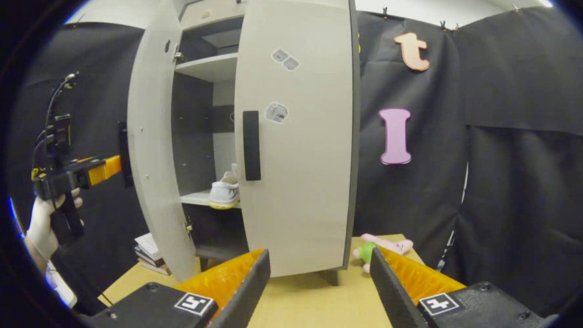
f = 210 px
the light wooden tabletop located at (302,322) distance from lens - 40.9 cm
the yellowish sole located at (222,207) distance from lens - 51.2 cm
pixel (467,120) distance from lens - 81.1 cm
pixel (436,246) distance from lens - 101.6 cm
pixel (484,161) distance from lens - 73.7 cm
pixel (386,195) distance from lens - 101.1 cm
